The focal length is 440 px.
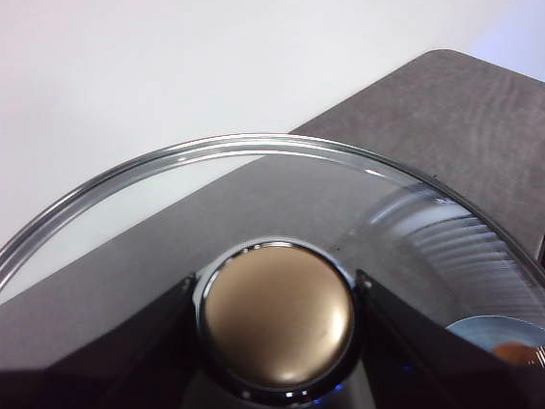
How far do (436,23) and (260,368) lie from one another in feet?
3.570

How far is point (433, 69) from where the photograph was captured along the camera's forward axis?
0.996m

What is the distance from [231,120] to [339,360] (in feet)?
2.358

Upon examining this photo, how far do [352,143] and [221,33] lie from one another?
328mm

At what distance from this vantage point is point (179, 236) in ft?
2.329

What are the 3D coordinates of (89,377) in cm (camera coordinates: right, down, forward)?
(-3.0, 2.9, 7.4)

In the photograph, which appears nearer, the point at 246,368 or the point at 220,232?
the point at 246,368

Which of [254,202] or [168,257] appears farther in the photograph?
[254,202]

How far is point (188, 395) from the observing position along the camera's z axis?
114 mm

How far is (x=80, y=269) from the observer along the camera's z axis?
696 millimetres

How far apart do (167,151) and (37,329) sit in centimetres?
54.9

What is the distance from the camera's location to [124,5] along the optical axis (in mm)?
569

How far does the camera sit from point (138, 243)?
715 mm

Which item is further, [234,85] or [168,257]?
[234,85]

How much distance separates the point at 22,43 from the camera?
0.524m

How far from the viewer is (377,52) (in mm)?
934

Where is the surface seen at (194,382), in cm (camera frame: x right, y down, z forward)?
(-1.9, 4.4, 11.0)

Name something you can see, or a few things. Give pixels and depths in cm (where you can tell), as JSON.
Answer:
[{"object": "plate", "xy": [482, 331]}, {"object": "potato", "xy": [514, 353]}, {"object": "lid", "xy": [153, 173], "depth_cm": 20.3}]
